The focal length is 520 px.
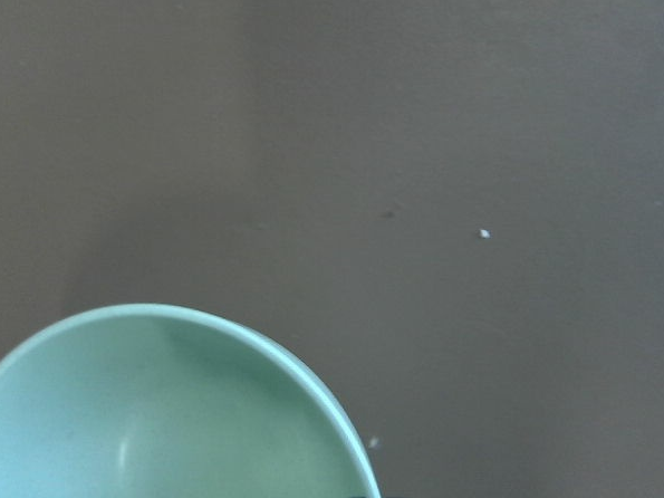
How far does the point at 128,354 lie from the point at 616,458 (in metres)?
0.181

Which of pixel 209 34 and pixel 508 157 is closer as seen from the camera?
pixel 508 157

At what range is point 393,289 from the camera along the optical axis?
205 mm

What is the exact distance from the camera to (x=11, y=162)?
0.234 metres

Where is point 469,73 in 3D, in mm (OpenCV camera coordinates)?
(53, -68, 199)

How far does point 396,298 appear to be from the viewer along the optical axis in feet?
0.672

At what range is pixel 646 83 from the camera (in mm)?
188

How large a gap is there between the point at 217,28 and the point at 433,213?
0.119 meters

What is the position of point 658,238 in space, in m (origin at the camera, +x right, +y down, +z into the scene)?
(0.120, -0.004, 0.188)

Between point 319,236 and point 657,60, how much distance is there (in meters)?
0.141

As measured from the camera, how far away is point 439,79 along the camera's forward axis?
0.659ft

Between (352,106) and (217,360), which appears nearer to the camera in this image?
(217,360)

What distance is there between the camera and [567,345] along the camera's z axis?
0.636ft

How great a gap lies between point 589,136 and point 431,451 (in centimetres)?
13.5

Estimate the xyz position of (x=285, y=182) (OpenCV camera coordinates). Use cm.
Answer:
(-1.9, -2.7, 21.2)

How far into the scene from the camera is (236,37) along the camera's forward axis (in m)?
0.215

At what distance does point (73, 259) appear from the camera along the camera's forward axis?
0.230 metres

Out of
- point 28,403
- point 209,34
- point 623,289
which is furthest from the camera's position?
point 209,34

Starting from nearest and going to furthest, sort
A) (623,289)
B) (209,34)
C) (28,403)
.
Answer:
(28,403) < (623,289) < (209,34)

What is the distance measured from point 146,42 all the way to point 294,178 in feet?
0.290

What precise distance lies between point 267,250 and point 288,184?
0.029 meters

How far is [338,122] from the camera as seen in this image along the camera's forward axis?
8.18 inches

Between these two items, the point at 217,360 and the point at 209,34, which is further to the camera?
the point at 209,34
